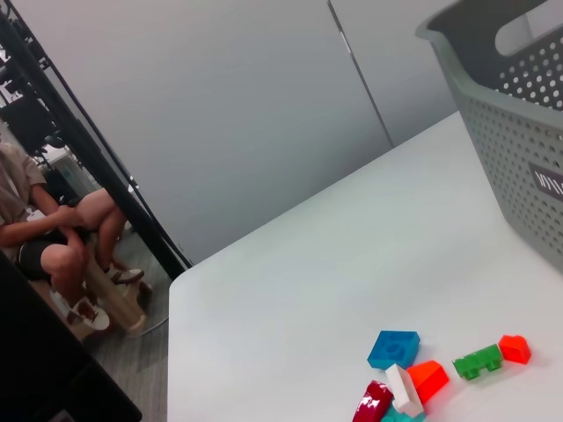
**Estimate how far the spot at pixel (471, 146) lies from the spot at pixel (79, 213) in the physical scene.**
approximately 1.794 meters

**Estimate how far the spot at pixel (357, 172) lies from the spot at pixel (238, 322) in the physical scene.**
approximately 0.279 meters

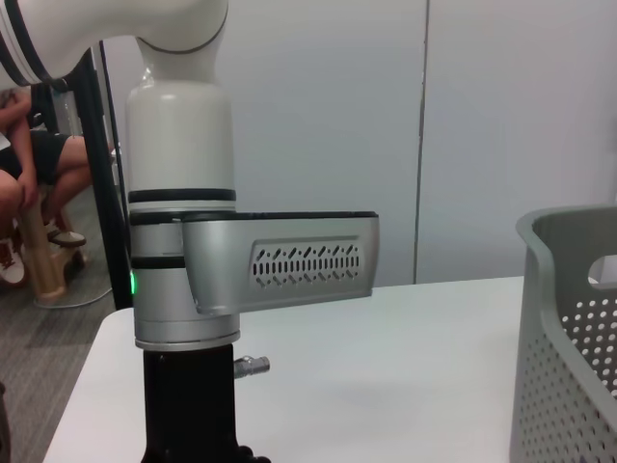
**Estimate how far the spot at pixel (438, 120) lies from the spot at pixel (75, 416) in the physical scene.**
approximately 0.500 meters

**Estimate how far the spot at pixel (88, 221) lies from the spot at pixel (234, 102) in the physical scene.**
approximately 2.309 meters

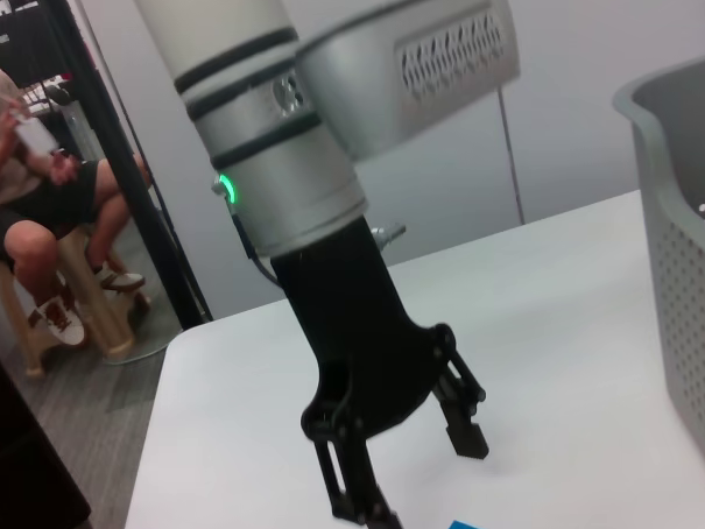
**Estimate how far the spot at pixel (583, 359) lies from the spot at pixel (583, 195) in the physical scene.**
approximately 0.327 meters

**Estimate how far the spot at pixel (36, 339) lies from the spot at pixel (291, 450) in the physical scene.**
approximately 2.048 meters

